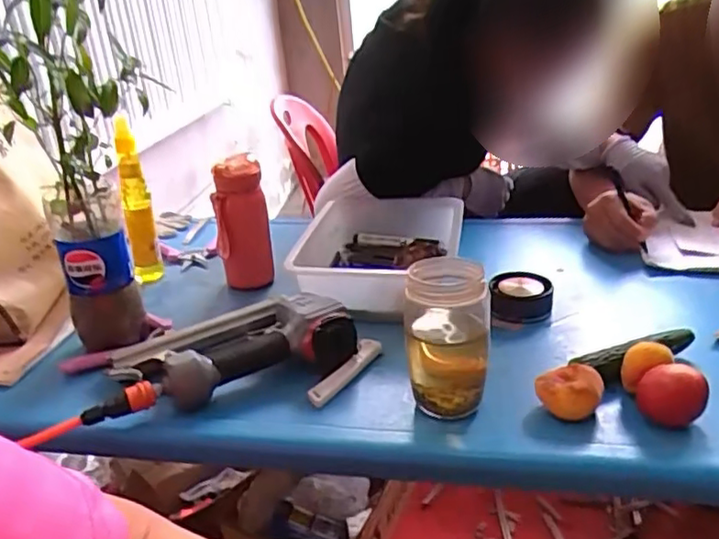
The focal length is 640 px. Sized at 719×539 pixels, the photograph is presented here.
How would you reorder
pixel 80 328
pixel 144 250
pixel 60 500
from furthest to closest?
pixel 144 250 → pixel 80 328 → pixel 60 500

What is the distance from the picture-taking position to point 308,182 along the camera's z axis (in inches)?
41.68

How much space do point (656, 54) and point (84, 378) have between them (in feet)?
3.14

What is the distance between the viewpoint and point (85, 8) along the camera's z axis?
627 mm

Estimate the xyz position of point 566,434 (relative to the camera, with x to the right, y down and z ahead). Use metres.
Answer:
(0.184, 0.147, 0.567)

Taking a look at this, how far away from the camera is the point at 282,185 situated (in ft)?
6.71

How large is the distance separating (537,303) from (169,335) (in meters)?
0.43

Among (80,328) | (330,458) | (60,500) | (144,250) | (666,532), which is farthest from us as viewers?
(666,532)

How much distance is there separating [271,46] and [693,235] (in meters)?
1.10

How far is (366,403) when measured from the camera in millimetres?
628

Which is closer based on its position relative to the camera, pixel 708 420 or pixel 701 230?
pixel 708 420

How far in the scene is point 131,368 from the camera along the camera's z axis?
65.2 centimetres

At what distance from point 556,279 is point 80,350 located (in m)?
0.60

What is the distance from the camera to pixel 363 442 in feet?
1.87

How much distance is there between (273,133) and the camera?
1.73 metres

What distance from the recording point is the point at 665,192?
0.95 m

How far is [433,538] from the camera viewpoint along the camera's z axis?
3.405 ft

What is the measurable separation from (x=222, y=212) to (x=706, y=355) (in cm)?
56.9

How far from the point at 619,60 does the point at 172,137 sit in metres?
0.98

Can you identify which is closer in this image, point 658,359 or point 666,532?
point 658,359

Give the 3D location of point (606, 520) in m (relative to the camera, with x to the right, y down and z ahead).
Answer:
(0.413, 0.419, 1.061)

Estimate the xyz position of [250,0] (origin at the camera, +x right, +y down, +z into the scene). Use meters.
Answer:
(-0.246, -0.608, 1.436)

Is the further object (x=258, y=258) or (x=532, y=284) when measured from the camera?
(x=258, y=258)
